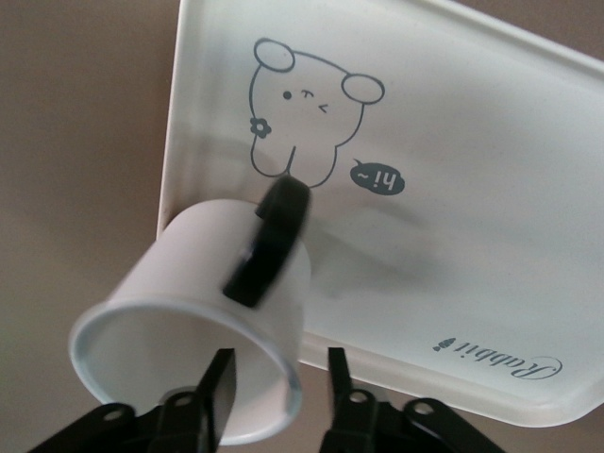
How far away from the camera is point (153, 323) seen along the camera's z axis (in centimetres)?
18.1

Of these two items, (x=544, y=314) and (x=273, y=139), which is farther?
(x=544, y=314)

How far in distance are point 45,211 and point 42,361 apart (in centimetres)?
16.9

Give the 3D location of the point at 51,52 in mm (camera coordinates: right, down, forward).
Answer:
(-119, -84, 171)

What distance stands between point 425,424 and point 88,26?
205mm

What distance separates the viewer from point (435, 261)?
20.7 centimetres

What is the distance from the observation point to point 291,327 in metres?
0.151

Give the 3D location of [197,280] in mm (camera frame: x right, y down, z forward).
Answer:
(-40, 19, 137)

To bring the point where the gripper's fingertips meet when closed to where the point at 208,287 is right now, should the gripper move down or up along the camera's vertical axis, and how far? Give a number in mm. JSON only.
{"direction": "up", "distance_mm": 41}

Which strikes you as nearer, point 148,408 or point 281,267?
point 281,267

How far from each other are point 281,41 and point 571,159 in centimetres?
14.2

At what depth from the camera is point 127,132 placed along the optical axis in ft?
0.619

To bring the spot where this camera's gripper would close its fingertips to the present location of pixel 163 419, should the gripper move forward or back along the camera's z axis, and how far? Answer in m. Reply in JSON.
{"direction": "back", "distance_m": 0.058}

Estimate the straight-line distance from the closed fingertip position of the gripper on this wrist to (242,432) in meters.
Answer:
0.035

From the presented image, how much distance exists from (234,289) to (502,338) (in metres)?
0.191

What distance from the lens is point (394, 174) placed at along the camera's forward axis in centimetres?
18.2

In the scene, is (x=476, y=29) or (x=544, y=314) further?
(x=544, y=314)

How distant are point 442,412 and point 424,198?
10.9 cm

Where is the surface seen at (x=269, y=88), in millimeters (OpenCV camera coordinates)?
(-16, -65, 166)

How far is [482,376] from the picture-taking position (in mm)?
256

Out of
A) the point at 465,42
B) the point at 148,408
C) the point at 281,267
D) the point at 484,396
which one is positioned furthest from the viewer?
the point at 484,396

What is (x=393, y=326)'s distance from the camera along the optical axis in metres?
0.239

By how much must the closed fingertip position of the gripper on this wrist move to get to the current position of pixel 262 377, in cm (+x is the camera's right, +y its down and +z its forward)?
(-1.0, 0.9, 1.2)

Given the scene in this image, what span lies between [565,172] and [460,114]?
2.35 inches

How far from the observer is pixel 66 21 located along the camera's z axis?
0.162 m

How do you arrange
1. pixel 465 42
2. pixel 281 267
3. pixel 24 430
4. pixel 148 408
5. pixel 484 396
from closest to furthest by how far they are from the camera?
pixel 281 267 < pixel 465 42 < pixel 148 408 < pixel 484 396 < pixel 24 430

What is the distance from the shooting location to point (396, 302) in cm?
22.7
